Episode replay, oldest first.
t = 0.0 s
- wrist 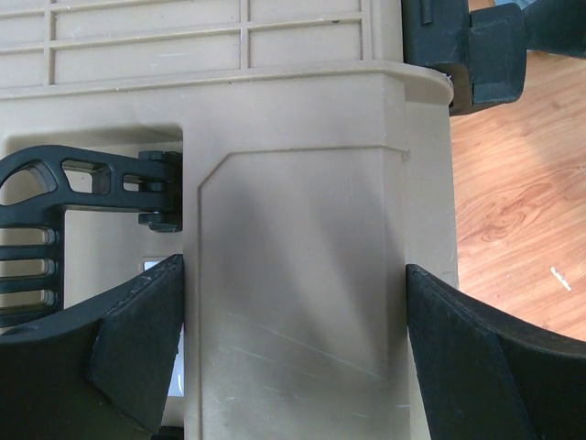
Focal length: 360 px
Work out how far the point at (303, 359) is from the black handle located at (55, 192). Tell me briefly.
About 9.9 centimetres.
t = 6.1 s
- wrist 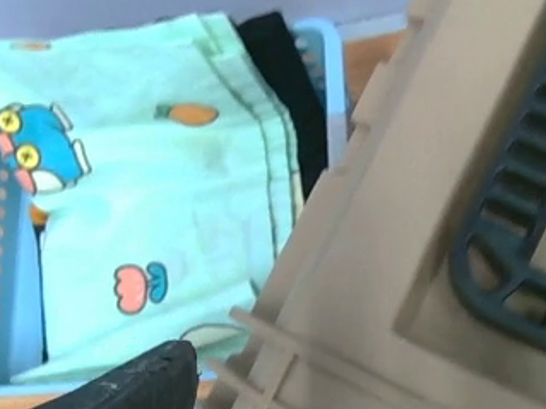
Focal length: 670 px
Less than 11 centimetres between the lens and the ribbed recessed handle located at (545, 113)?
No.
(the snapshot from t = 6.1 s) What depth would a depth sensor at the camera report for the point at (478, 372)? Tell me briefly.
Somewhere near 20.0 centimetres.
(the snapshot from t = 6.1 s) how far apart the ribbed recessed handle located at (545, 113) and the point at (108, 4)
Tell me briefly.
Around 37.4 centimetres, point to point.
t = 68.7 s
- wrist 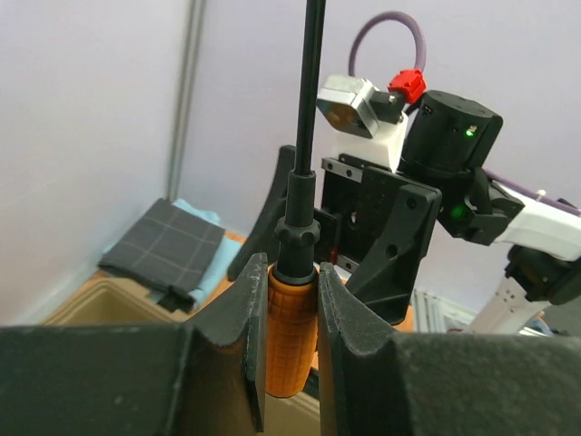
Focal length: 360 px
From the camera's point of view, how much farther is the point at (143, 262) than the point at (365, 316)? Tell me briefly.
Around 62.6 centimetres deeper.
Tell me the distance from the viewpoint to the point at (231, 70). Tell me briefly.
It's 80.3 centimetres away.
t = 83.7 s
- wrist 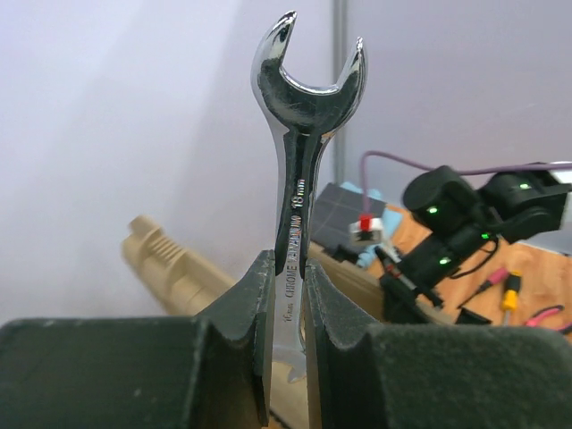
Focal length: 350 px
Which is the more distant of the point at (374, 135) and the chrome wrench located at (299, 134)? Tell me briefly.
The point at (374, 135) is deeper.
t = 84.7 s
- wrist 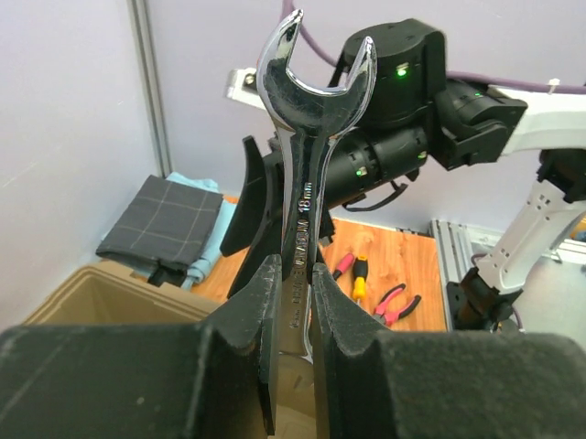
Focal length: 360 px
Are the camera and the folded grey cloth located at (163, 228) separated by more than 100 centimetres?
No.
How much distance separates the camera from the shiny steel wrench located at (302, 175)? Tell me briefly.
12.1 centimetres or so.
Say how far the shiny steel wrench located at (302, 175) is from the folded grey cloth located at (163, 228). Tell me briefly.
~68.3 centimetres
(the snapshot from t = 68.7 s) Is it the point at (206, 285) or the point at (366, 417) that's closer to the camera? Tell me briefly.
Pretty sure it's the point at (366, 417).
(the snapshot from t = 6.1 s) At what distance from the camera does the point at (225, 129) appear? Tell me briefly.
It's roughly 48.8 centimetres from the lens.
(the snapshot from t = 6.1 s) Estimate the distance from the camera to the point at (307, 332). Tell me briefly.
Approximately 22.0 centimetres.
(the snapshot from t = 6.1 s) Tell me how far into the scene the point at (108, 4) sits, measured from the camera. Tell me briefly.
About 50.8 centimetres from the camera.
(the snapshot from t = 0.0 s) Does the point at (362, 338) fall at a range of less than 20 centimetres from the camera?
Yes.
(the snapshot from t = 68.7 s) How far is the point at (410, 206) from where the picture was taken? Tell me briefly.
Close to 23.3 centimetres.
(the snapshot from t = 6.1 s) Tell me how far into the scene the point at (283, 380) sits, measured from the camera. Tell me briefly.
I'd estimate 21.8 centimetres.
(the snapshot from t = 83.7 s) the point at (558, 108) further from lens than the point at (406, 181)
No.
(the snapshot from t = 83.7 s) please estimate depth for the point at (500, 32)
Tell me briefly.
72.3 centimetres from the camera.
